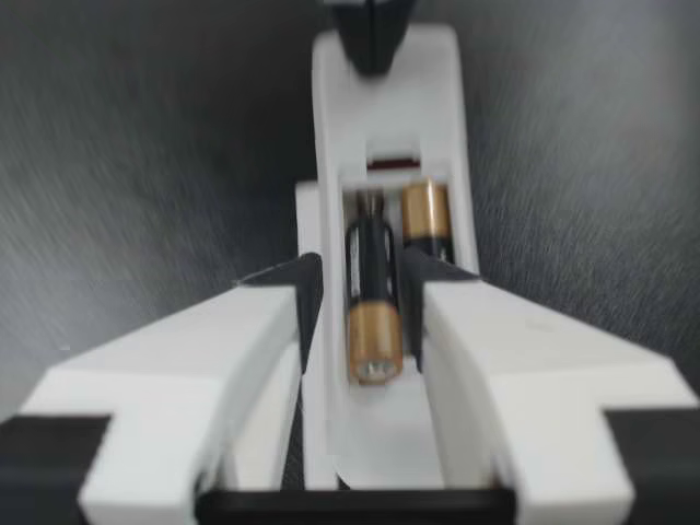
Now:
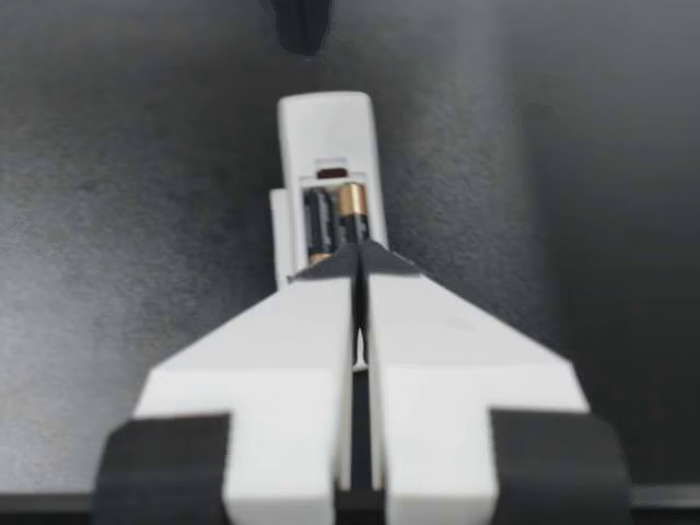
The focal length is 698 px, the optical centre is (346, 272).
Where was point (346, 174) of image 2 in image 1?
[417, 165]
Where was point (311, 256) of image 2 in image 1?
[352, 305]
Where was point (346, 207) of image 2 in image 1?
[416, 220]
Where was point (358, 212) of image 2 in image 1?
[435, 229]
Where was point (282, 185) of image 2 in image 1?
[315, 180]
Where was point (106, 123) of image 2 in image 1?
[54, 75]
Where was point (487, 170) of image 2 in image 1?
[643, 165]
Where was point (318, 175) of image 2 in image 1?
[371, 166]
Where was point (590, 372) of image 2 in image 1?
out of view
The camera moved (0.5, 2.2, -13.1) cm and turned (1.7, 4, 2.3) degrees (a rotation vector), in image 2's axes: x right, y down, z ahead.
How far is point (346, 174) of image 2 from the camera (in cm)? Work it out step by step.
Same point in image 1: (417, 165)
Lens distortion: small
Corrected for the turn = (417, 165) rotated by (-1.7, -4, -2.3) degrees = (364, 185)
Disparity in x = 364 - 346 = 18 px
Pixels from centre = 364 - 346 = 18 px
Depth = (focal length * move right - pixels from centre * move ahead) / disparity = (698 * 0.5 - 18 * (-13.1)) / 18 = (349 - (-235.8)) / 18 = 584.8 / 18 = 32.5 cm
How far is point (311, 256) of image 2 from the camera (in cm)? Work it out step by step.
Same point in image 1: (352, 305)
Lens distortion: small
Corrected for the turn = (352, 305) rotated by (-1.7, -4, -2.3) degrees = (305, 327)
Disparity in y = 327 - 256 = 71 px
Pixels from centre = 327 - 272 = 55 px
Depth = (focal length * move down - pixels from centre * move ahead) / disparity = (698 * 2.2 - 55 * (-13.1)) / 71 = (1535.6 - (-720.5)) / 71 = 2256.1 / 71 = 31.8 cm
